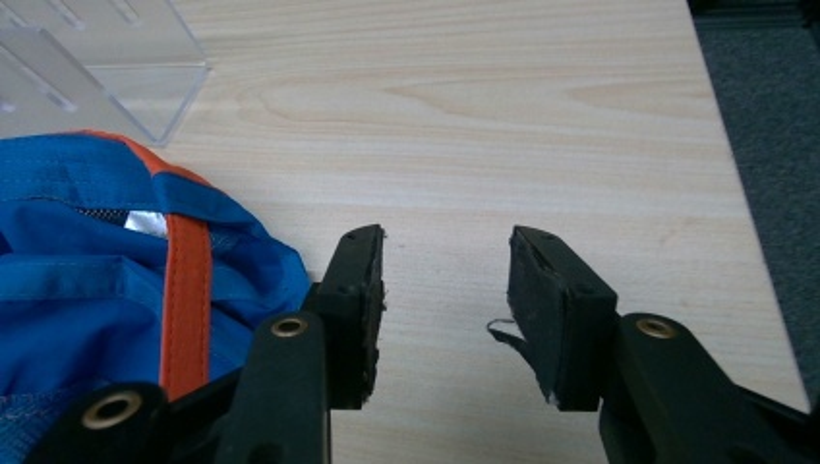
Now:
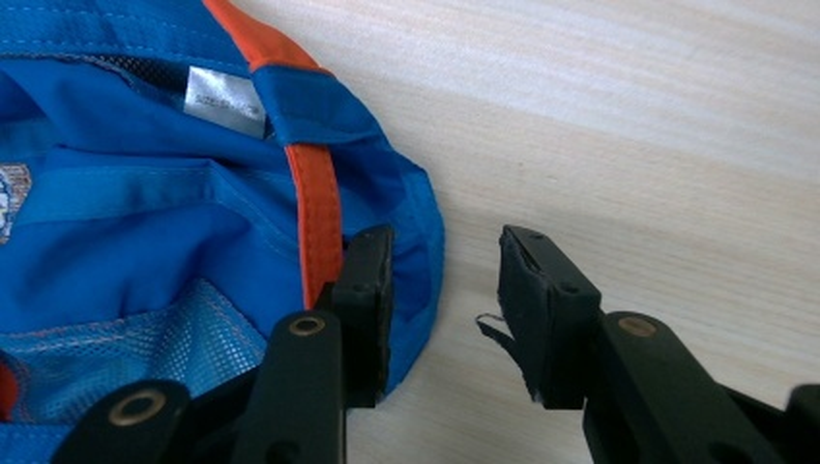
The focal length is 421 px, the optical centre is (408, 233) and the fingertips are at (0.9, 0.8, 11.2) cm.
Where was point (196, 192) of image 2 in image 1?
[107, 285]
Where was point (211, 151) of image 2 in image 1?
[126, 252]
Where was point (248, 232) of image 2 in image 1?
[152, 326]
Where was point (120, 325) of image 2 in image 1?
[1, 404]
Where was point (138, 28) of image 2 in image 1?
[95, 189]
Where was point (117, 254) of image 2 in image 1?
[24, 336]
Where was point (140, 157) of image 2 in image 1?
[63, 255]
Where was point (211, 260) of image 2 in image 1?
[112, 355]
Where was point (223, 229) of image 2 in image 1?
[127, 320]
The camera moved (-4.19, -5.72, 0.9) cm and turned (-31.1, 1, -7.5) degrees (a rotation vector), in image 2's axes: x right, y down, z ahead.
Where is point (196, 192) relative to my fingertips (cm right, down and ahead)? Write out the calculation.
Match in image 1: (107, 285)
Lens distortion: small
Without the rotation = (107, 285) rotated by (31.1, -1, 7.5) degrees = (71, -4)
Shift in y = -4 - 192 = -196 px
Pixels from centre = -4 - 233 = -237 px
Depth = (focal length * move down - pixels from centre * move ahead) / shift = (421 * (-5.72) - (-237) * 0.9) / (-196) = (-2408.12 - (-213.3)) / (-196) = -2194.82 / (-196) = 11.2 cm
Right of the camera = (x - centre x) * depth / focal length = (196 - 408) * 11.2 / 421 = -5.6 cm
Down from the camera = (y - centre y) * depth / focal length = (192 - 233) * 11.2 / 421 = -1.1 cm
Offset = (right, down, depth) - fingertips = (-5.6, -1.1, 11.2) - (0.9, 0.8, 11.2) = (-6.5, -1.9, 0.0) cm
Between the fingers? no
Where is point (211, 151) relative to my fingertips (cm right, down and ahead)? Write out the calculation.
Match in image 1: (126, 252)
Lens distortion: small
Without the rotation = (126, 252) rotated by (31.1, -1, 7.5) degrees = (83, -45)
Shift in y = -45 - 151 = -196 px
Pixels from centre = -45 - 233 = -278 px
Depth = (focal length * move down - pixels from centre * move ahead) / shift = (421 * (-5.72) - (-278) * 0.9) / (-196) = (-2408.12 - (-250.2)) / (-196) = -2157.92 / (-196) = 11.0 cm
Right of the camera = (x - centre x) * depth / focal length = (211 - 408) * 11.0 / 421 = -5.1 cm
Down from the camera = (y - centre y) * depth / focal length = (151 - 233) * 11.0 / 421 = -2.1 cm
Offset = (right, down, depth) - fingertips = (-5.1, -2.1, 11.0) - (0.9, 0.8, 11.2) = (-6.0, -2.9, -0.2) cm
Between the fingers? no
